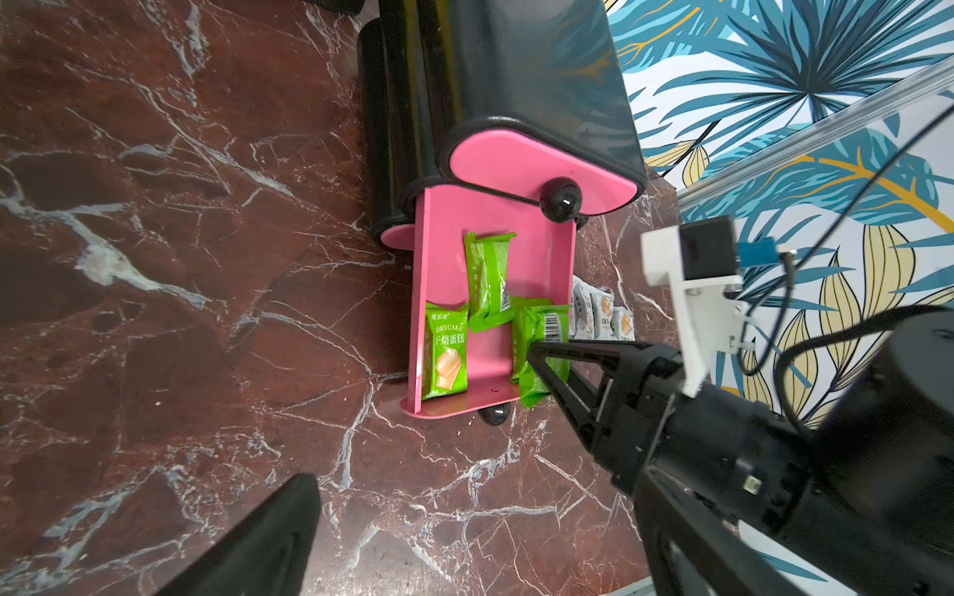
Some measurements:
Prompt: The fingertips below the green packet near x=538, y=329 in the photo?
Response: yes

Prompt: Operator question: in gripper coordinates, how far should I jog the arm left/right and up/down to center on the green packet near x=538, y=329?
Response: 2.2 in right; 2.9 in down

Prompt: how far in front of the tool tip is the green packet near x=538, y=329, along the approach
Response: 7.7 in

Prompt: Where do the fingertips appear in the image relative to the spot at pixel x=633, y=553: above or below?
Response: above

